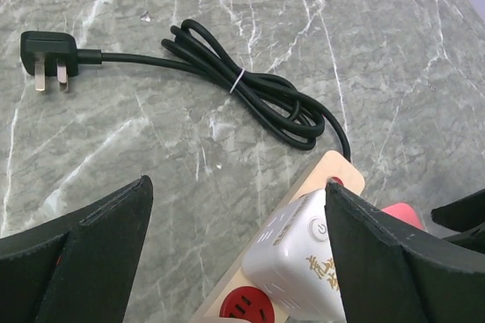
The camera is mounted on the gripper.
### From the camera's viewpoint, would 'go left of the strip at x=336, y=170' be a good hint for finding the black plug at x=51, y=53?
Yes.

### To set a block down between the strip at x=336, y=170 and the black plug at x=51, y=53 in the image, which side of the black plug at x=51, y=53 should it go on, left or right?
Right.

